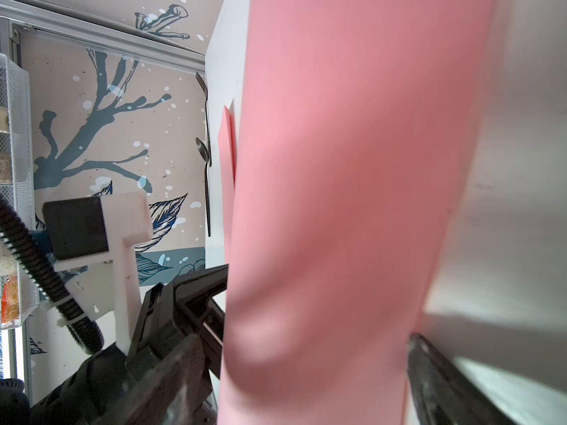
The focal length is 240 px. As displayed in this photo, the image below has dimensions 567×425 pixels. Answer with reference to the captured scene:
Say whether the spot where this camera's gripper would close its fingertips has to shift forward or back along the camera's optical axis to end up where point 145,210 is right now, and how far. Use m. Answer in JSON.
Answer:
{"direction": "forward", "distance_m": 0.054}

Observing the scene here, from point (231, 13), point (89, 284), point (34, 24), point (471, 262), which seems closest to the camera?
point (471, 262)

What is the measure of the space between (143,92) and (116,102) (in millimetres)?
62

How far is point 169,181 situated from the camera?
25.61 inches

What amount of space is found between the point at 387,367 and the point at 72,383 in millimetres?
184

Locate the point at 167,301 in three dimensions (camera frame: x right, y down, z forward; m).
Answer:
(-0.078, 0.056, 0.170)

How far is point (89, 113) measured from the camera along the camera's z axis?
567mm

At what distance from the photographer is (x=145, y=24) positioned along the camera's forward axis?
532 millimetres

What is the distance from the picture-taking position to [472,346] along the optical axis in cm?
7.7

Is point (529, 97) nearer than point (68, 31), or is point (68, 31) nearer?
point (529, 97)

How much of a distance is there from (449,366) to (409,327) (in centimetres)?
1.7

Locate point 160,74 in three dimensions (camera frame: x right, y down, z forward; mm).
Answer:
(-299, -318, 610)

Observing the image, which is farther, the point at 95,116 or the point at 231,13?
the point at 95,116

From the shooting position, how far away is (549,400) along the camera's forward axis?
6.0 centimetres

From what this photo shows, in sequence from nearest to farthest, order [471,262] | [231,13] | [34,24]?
[471,262] → [231,13] → [34,24]

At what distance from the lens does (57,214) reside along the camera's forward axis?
5.50 inches

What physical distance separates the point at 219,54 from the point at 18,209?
45.3 centimetres

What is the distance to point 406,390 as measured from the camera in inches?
3.71

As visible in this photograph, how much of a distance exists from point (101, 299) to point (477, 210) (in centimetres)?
20.0

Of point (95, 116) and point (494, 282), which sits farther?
point (95, 116)

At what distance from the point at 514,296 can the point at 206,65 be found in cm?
64.0

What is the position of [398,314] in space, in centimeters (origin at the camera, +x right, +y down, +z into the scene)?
(4.8, 3.9, 9.5)

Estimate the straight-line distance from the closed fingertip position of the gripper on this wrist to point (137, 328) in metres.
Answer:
0.116

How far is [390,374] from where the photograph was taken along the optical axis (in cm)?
9.8

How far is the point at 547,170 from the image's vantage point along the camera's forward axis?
0.059 meters

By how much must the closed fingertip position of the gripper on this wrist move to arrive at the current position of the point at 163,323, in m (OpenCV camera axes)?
(-0.078, 0.011, 0.052)

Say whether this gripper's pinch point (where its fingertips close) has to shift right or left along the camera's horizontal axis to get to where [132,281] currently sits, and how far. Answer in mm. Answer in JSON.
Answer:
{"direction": "left", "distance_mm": 103}
